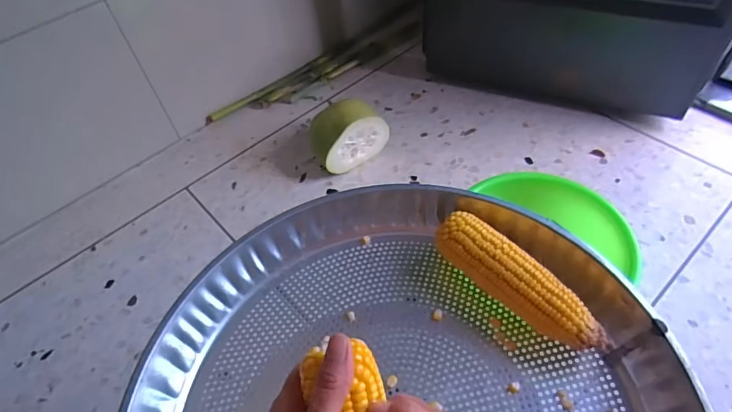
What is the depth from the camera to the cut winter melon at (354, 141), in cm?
110.8
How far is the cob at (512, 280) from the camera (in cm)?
48.8
